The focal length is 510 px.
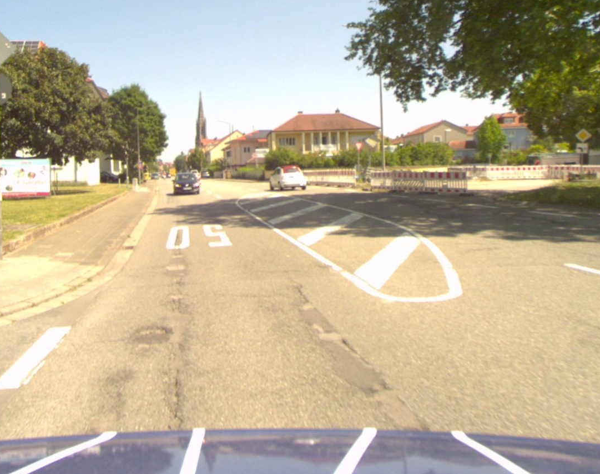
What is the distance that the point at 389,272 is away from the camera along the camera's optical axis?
8.34 m

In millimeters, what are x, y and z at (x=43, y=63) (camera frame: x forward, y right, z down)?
(28021, -15981, -10694)

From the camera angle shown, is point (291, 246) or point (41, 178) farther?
point (41, 178)

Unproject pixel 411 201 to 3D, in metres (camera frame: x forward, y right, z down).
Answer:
(21.31, 4.15, -1.48)

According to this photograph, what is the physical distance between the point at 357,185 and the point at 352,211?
17.3 m

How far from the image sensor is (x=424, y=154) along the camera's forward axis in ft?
173

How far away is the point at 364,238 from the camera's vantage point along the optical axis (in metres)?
12.0

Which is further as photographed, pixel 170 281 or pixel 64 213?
pixel 64 213

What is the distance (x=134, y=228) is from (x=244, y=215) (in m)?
4.72

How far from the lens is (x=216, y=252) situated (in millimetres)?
10628

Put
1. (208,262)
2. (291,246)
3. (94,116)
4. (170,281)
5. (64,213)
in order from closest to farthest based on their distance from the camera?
(170,281) < (208,262) < (291,246) < (64,213) < (94,116)

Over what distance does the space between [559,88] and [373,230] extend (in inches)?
737

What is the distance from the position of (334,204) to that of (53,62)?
2259 centimetres

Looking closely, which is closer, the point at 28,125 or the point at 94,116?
the point at 94,116

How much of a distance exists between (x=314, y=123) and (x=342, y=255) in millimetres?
66916

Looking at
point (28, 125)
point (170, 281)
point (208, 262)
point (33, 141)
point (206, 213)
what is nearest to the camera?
point (170, 281)

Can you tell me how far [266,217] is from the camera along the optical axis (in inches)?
672

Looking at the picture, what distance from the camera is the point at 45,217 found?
1392 cm

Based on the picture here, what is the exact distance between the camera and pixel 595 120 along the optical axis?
48442 mm

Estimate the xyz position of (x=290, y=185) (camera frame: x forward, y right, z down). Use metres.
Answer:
(29.21, -0.79, -3.01)

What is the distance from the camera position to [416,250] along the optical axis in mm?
10268

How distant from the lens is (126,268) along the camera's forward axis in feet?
29.7

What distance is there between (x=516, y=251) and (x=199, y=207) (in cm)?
1436
